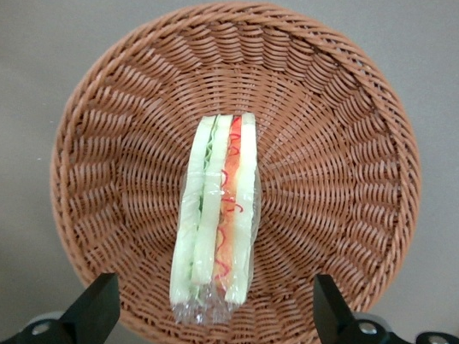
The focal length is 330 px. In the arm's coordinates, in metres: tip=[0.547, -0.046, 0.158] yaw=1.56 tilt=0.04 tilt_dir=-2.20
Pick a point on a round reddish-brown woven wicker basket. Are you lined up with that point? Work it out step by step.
Round reddish-brown woven wicker basket: pixel (338, 164)
Where the gripper would land: (226, 246)
Error right in the image ≈ 0.094 m
Error up in the image ≈ 0.040 m
Image right, in the arm's axes = (cos(yaw), sin(yaw)) = (cos(1.56), sin(1.56)) = (0.011, 1.000)
Image up, in the arm's axes = (-sin(yaw), cos(yaw)) = (-1.000, 0.011)
Move = error right * image right + error up * image up = 0.094 * (0.011, 1.000) + 0.040 * (-1.000, 0.011) = (-0.039, 0.094) m
Target = tip + move = (0.547, -0.046) + (-0.039, 0.094) = (0.508, 0.048) m
Distance to move = sqrt((-0.039)^2 + 0.094^2) = 0.102 m
Lined up (within 0.02 m)? 0.102 >= 0.02, so no
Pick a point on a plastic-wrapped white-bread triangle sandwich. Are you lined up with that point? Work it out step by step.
Plastic-wrapped white-bread triangle sandwich: pixel (219, 218)
Where the gripper would land: (226, 246)
Error right in the image ≈ -0.005 m
Error up in the image ≈ 0.015 m
Image right, in the arm's axes = (cos(yaw), sin(yaw)) = (cos(1.56), sin(1.56)) = (0.011, 1.000)
Image up, in the arm's axes = (-sin(yaw), cos(yaw)) = (-1.000, 0.011)
Move = error right * image right + error up * image up = -0.005 * (0.011, 1.000) + 0.015 * (-1.000, 0.011) = (-0.015, -0.005) m
Target = tip + move = (0.547, -0.046) + (-0.015, -0.005) = (0.532, -0.051) m
Distance to move = sqrt((-0.015)^2 + (-0.005)^2) = 0.016 m
Lined up (within 0.02 m)? 0.016 < 0.02, so yes
